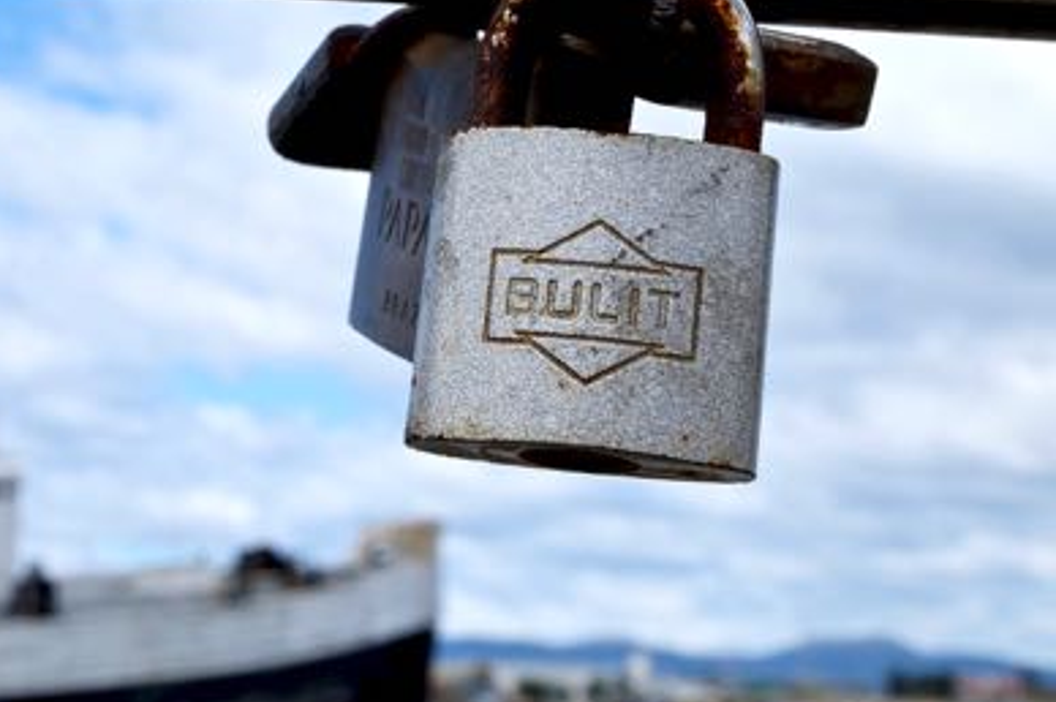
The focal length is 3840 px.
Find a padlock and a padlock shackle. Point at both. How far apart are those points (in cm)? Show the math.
Padlock: at (602, 273), depth ≈ 52.7 cm
Padlock shackle: at (708, 23), depth ≈ 54.5 cm
Offset across the image ≈ 3.9 cm
Depth offset = 54.5 − 52.7 = 1.8 cm
Distance = √(offset across the image² + depth offset²) = √(3.9² + 1.8²) = 4.3 cm
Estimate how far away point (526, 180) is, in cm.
53.1
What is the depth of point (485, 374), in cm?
52.5
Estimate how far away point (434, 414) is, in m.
0.527
